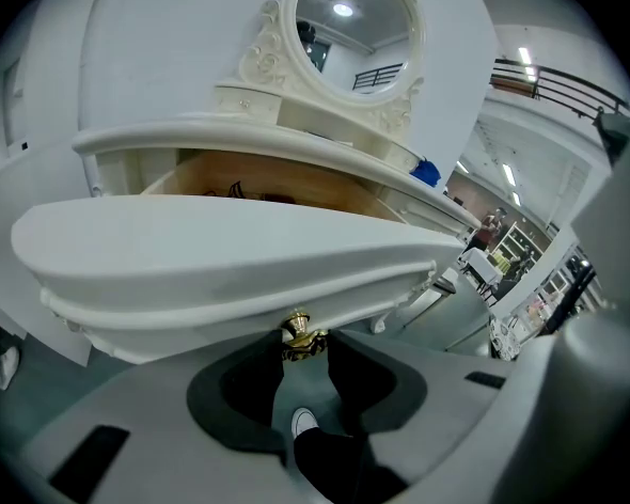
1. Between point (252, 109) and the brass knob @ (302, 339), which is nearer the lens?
the brass knob @ (302, 339)
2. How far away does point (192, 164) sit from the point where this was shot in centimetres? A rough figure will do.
17 centimetres
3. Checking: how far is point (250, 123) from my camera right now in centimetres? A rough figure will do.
13 centimetres
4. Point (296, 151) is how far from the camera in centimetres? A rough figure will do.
16 centimetres
